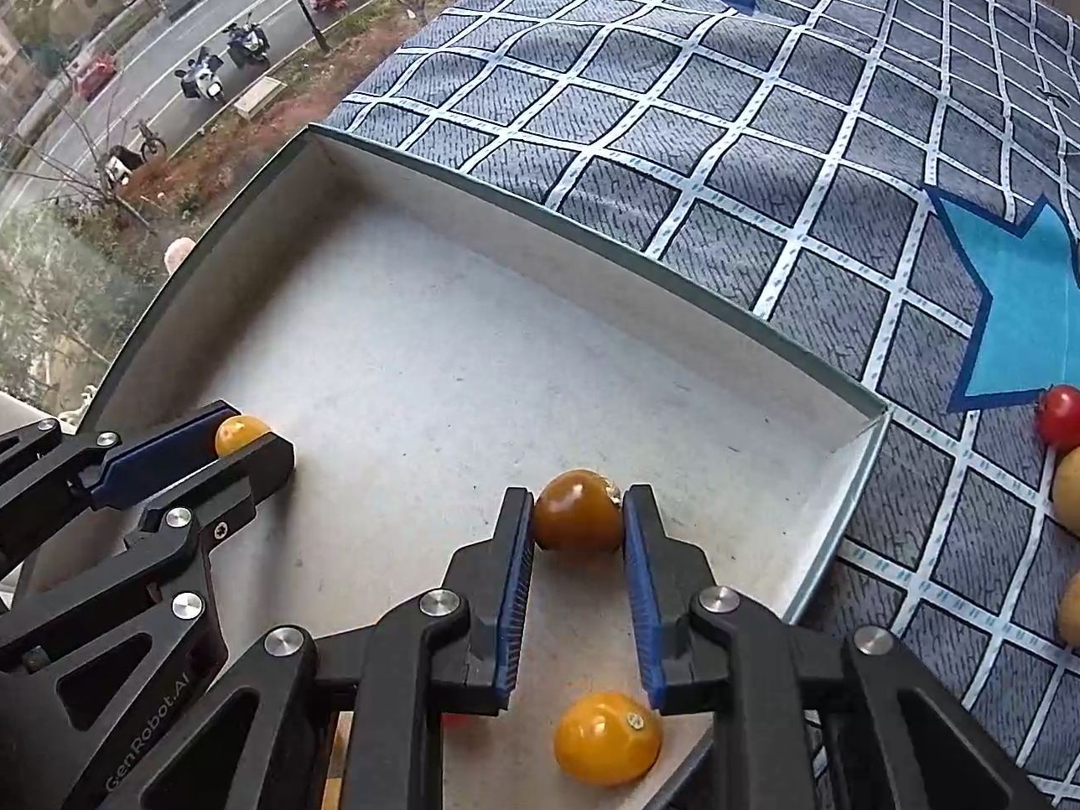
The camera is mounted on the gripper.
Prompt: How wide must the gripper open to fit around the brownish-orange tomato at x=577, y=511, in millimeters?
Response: 20 mm

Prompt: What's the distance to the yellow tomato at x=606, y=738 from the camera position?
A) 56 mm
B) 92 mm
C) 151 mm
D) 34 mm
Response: B

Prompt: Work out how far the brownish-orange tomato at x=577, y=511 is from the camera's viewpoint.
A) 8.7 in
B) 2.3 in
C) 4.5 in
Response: C

